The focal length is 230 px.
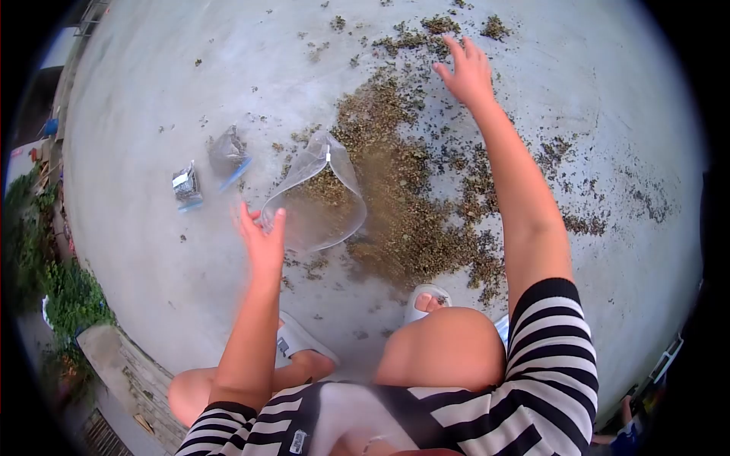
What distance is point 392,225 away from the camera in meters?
0.51

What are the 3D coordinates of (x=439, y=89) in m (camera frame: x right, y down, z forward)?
(0.171, -0.299, 0.430)

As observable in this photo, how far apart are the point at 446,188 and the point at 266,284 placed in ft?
1.34

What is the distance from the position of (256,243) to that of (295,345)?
405mm

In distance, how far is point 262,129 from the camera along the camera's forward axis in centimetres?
51.9

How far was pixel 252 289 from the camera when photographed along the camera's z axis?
33.3cm

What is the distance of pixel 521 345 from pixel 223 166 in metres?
0.67

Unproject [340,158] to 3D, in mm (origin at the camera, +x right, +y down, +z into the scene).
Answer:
(-39, -127, 427)

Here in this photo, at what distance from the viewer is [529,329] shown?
16.8cm

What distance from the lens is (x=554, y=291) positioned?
0.561 ft

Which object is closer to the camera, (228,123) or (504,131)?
(504,131)

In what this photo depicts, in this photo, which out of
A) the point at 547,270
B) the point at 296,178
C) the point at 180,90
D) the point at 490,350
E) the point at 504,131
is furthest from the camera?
the point at 180,90

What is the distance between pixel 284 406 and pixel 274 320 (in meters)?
0.16

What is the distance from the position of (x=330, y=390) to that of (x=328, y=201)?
0.33m

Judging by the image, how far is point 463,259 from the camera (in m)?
0.52

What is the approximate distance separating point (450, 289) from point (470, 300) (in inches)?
2.83

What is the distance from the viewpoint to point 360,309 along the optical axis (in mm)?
606

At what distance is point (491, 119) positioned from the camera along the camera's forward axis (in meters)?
0.29

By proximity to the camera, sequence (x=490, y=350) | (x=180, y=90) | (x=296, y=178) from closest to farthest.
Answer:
(x=490, y=350) < (x=296, y=178) < (x=180, y=90)

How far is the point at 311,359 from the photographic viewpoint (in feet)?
1.89

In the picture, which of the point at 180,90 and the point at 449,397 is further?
the point at 180,90

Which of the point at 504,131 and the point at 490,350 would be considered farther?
the point at 504,131

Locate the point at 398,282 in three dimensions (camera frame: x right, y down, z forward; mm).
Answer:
(88, 135, 542)
